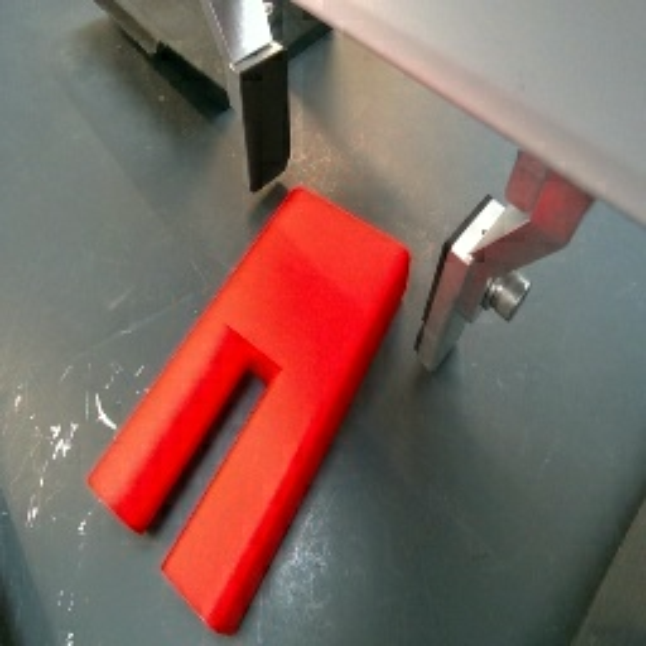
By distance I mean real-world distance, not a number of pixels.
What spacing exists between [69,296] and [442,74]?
15.4 cm

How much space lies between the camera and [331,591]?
10.9 cm

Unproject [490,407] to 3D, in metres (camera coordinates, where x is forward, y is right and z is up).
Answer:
(0.128, 0.057, -0.020)

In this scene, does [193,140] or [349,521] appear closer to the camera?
[349,521]

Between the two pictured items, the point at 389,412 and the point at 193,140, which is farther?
the point at 193,140

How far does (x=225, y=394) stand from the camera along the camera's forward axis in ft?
0.412

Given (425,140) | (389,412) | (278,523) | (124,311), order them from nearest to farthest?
(278,523), (389,412), (124,311), (425,140)

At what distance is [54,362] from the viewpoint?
0.146 metres

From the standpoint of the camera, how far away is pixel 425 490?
0.119 m

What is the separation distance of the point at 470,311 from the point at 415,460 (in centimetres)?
3.8

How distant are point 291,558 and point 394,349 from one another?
0.203ft

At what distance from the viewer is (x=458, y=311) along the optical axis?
11.5 cm

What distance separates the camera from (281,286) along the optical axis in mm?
129

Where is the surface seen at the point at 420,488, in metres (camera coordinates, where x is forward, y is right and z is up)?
(0.119, 0.032, -0.037)

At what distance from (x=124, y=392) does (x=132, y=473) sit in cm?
3.8

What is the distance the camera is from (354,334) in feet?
0.394

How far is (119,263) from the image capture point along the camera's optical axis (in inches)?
6.46

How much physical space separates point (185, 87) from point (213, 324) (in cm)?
13.6

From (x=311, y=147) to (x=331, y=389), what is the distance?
10.5 centimetres

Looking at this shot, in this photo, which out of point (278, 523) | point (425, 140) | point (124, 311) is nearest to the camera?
point (278, 523)

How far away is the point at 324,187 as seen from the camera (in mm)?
174

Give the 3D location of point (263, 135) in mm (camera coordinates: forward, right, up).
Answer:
(162, -21, 59)
